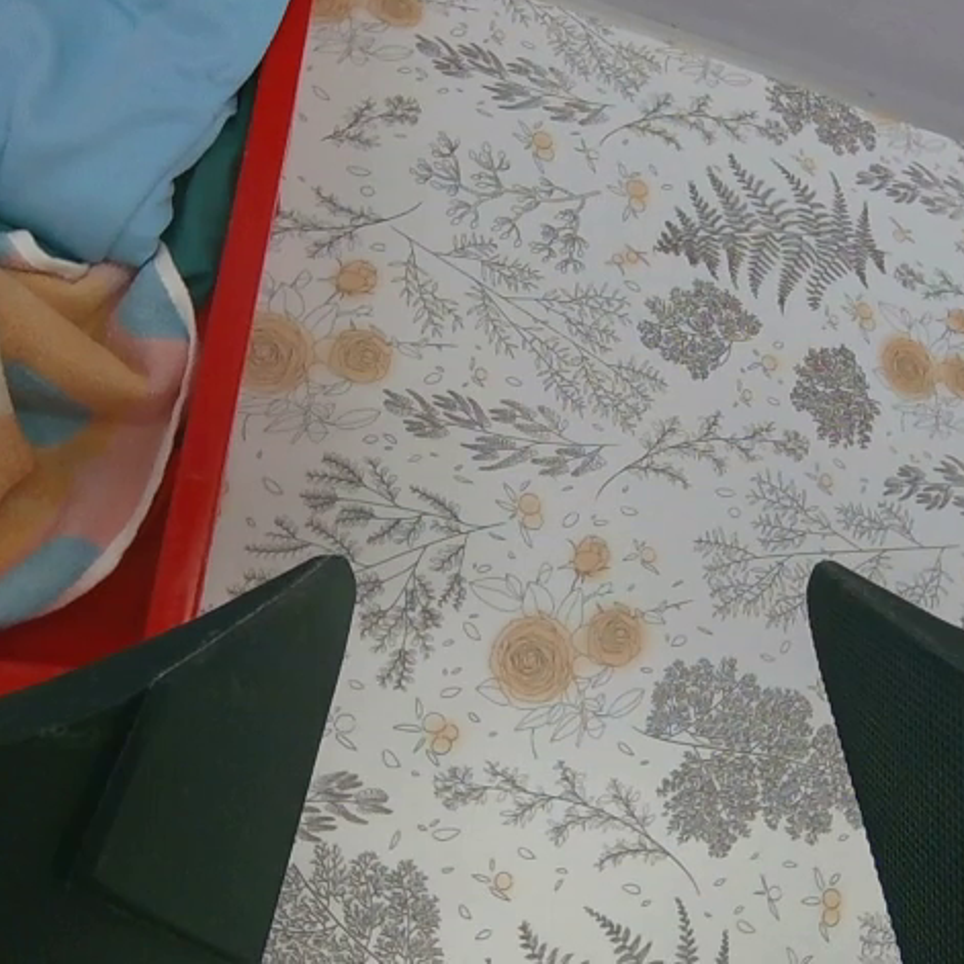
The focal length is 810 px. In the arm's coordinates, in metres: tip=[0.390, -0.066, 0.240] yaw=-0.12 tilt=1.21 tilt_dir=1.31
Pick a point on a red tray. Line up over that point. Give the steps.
Red tray: pixel (109, 625)
Spot straight below the gripper: (401, 667)
Gap right in the picture ≈ -0.109 m
Gap up in the picture ≈ 0.009 m
Picture right, in the arm's axes = (cos(yaw), sin(yaw)) = (cos(-0.12), sin(-0.12)) = (0.993, -0.120)
Picture up, in the arm's axes = (-sin(yaw), cos(yaw)) = (0.120, 0.993)
Move = gap right × picture right + gap up × picture up = -0.109 × (0.993, -0.120) + 0.009 × (0.120, 0.993) = (-0.107, 0.022) m
New position = tip + move = (0.390, -0.066) + (-0.107, 0.022) = (0.283, -0.044) m
Distance to move = √((-0.107)² + 0.022²) = 0.109 m
Lined up before moving (within 0.02 m)? 0.109 ≥ 0.02, so no
